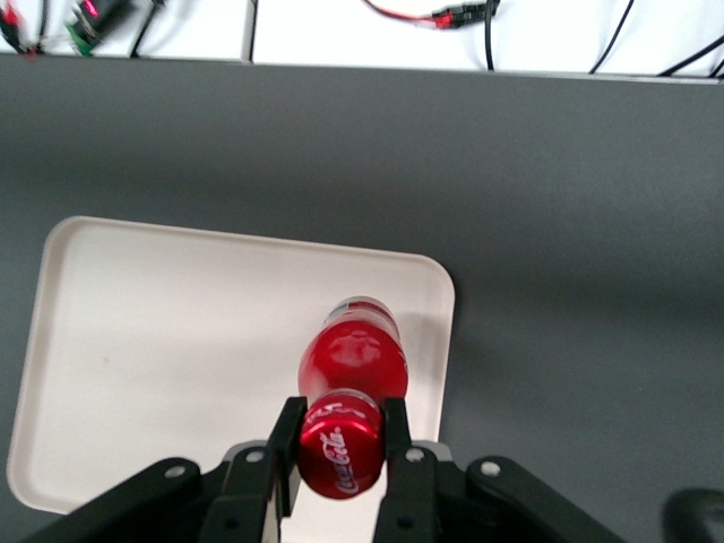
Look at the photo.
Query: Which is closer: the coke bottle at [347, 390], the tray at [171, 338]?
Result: The coke bottle
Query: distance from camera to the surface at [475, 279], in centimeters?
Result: Roughly 37.3 cm
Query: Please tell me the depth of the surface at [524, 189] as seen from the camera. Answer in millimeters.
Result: Roughly 375 mm
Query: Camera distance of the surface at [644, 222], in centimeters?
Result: Roughly 36.4 cm
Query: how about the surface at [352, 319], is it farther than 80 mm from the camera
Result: Yes
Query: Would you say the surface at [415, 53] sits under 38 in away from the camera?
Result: Yes
